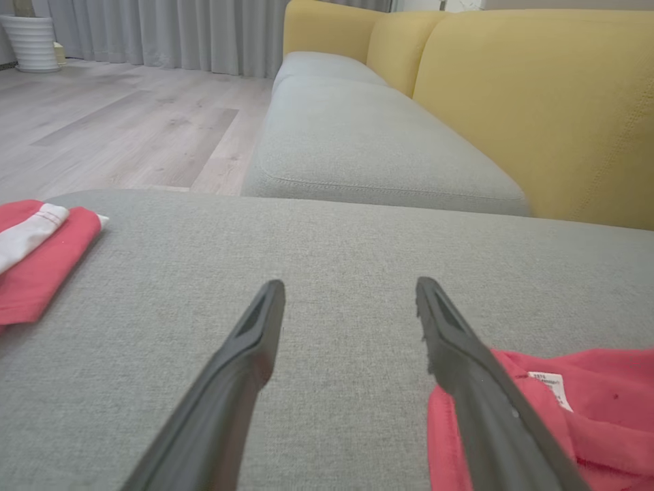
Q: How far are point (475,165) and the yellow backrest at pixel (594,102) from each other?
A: Approximately 22.6cm.
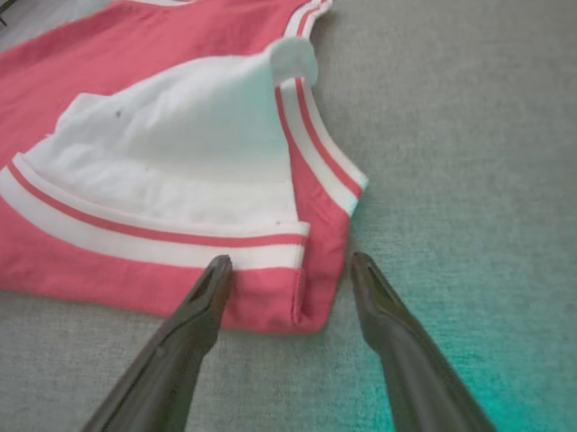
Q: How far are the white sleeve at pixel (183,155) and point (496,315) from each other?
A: Approximately 12.2cm.
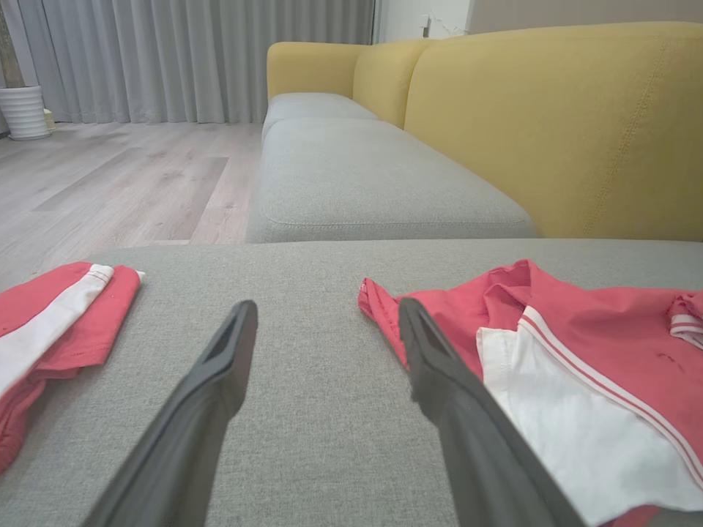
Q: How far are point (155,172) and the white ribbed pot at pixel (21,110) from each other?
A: Approximately 159.9cm.
